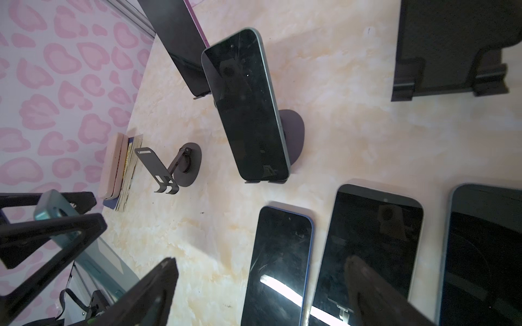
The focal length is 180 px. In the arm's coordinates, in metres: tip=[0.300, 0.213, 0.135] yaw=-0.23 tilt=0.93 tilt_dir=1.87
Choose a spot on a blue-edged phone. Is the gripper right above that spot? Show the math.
Blue-edged phone: at (276, 287)
Going straight down, the gripper lands at: (323, 244)
Gap right in the image ≈ -0.057 m
Gap up in the image ≈ -0.043 m
Image right, in the arm's axes = (cos(yaw), sin(yaw)) = (cos(-0.23), sin(-0.23)) = (0.974, -0.228)
Image up, in the arm's axes = (-sin(yaw), cos(yaw)) = (0.228, 0.974)
Move = gap right · image right + gap up · image up = -0.057 · (0.974, -0.228) + (-0.043) · (0.228, 0.974) = (-0.065, -0.029) m
Goal = tip + move = (0.300, 0.213) + (-0.065, -0.029) = (0.235, 0.184) m
Length of the move = √((-0.065)² + (-0.029)²) = 0.071 m
Lined up (within 0.02 m)? 0.071 ≥ 0.02, so no
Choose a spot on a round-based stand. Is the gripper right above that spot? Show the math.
Round-based stand: at (292, 122)
Going straight down, the gripper lands at: (323, 244)
Gap right in the image ≈ -0.026 m
Gap up in the image ≈ 0.142 m
Image right, in the arm's axes = (cos(yaw), sin(yaw)) = (cos(-0.23), sin(-0.23)) = (0.974, -0.228)
Image up, in the arm's axes = (-sin(yaw), cos(yaw)) = (0.228, 0.974)
Move = gap right · image right + gap up · image up = -0.026 · (0.974, -0.228) + 0.142 · (0.228, 0.974) = (0.007, 0.144) m
Goal = tip + move = (0.300, 0.213) + (0.007, 0.144) = (0.307, 0.357) m
Length of the move = √(0.007² + 0.144²) = 0.144 m
Lined up (within 0.02 m)? 0.144 ≥ 0.02, so no
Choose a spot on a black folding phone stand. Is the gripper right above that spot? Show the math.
Black folding phone stand: at (180, 174)
Going straight down, the gripper lands at: (323, 244)
Gap right in the image ≈ -0.266 m
Gap up in the image ≈ 0.108 m
Image right, in the arm's axes = (cos(yaw), sin(yaw)) = (cos(-0.23), sin(-0.23)) = (0.974, -0.228)
Image up, in the arm's axes = (-sin(yaw), cos(yaw)) = (0.228, 0.974)
Move = gap right · image right + gap up · image up = -0.266 · (0.974, -0.228) + 0.108 · (0.228, 0.974) = (-0.234, 0.166) m
Goal = tip + move = (0.300, 0.213) + (-0.234, 0.166) = (0.066, 0.379) m
Length of the move = √((-0.234)² + 0.166²) = 0.287 m
Lined up (within 0.02 m)? 0.287 ≥ 0.02, so no
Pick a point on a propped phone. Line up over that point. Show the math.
Propped phone: at (234, 59)
Going straight down, the gripper lands at: (323, 244)
Gap right in the image ≈ -0.038 m
Gap up in the image ≈ 0.162 m
Image right, in the arm's axes = (cos(yaw), sin(yaw)) = (cos(-0.23), sin(-0.23)) = (0.974, -0.228)
Image up, in the arm's axes = (-sin(yaw), cos(yaw)) = (0.228, 0.974)
Move = gap right · image right + gap up · image up = -0.038 · (0.974, -0.228) + 0.162 · (0.228, 0.974) = (0.000, 0.166) m
Goal = tip + move = (0.300, 0.213) + (0.000, 0.166) = (0.300, 0.379) m
Length of the move = √(0.000² + 0.166²) = 0.166 m
Lined up already (within 0.02 m)? 0.166 ≥ 0.02, so no
